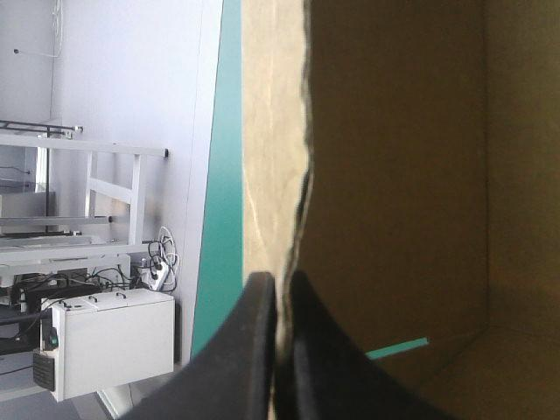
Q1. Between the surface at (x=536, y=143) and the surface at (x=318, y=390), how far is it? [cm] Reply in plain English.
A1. The surface at (x=318, y=390) and the surface at (x=536, y=143) sit about 23.5cm from each other.

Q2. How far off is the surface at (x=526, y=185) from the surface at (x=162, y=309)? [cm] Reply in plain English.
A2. The surface at (x=526, y=185) lies at a distance from the surface at (x=162, y=309) of about 242.3cm.

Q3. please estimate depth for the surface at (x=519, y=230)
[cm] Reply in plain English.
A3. The z-distance from the camera to the surface at (x=519, y=230) is 25.5cm.

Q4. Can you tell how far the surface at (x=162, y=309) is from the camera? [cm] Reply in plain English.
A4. In this image, the depth of the surface at (x=162, y=309) is roughly 244.0cm.

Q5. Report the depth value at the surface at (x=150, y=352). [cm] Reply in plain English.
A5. The distance from the camera to the surface at (x=150, y=352) comes out to 243.8cm.

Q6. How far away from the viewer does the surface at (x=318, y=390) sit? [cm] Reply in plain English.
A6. The distance from the camera to the surface at (x=318, y=390) comes out to 6.5cm.

